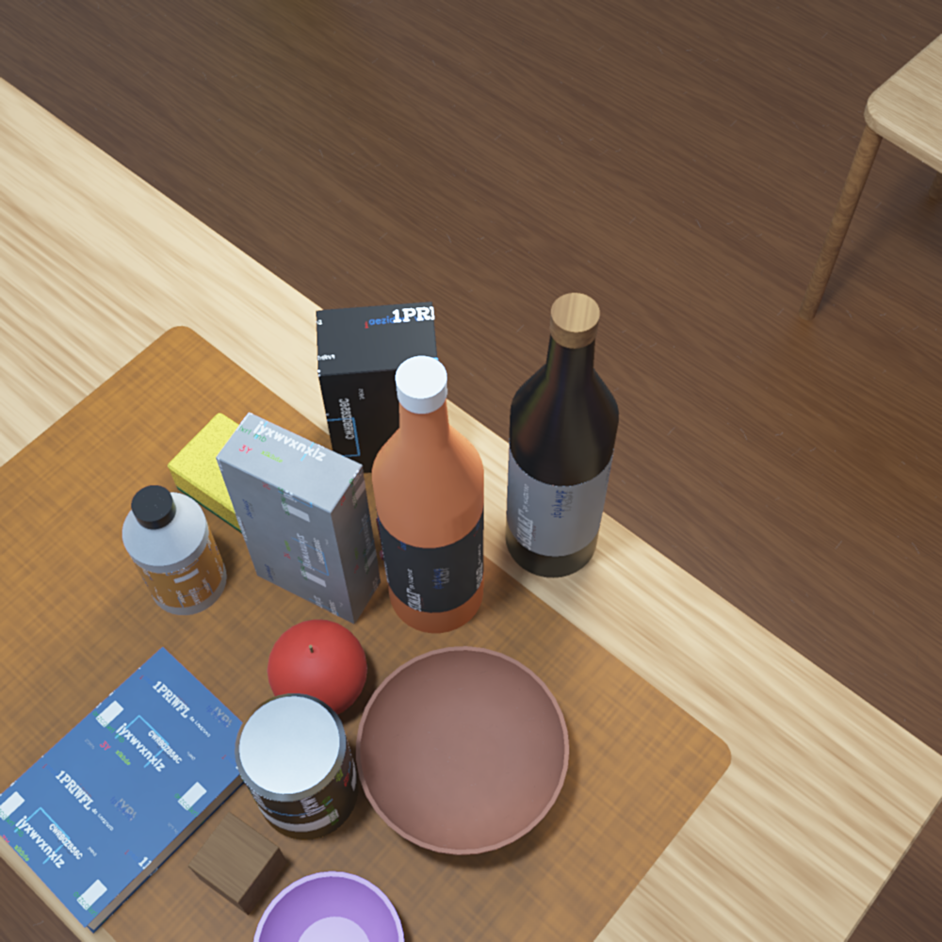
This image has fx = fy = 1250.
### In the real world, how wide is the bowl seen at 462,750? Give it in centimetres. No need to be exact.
About 15 centimeters

